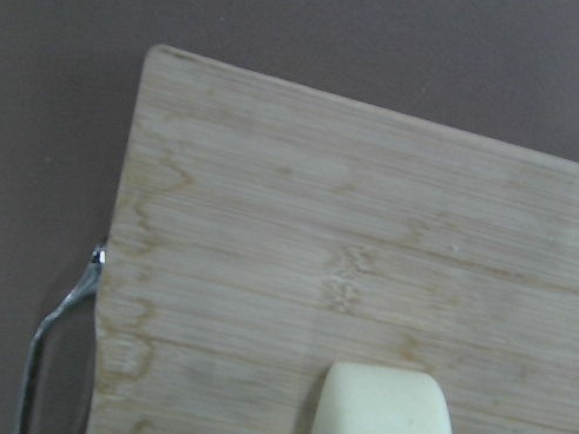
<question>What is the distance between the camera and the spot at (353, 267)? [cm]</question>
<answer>About 17.0 cm</answer>
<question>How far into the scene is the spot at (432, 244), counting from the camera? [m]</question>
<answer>About 0.170 m</answer>
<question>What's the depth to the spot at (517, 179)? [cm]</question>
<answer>About 16.7 cm</answer>
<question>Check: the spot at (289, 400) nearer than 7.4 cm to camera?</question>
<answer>Nope</answer>
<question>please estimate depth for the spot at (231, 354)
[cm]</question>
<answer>About 17.5 cm</answer>
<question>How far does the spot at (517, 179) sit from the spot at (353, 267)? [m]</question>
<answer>About 0.058 m</answer>
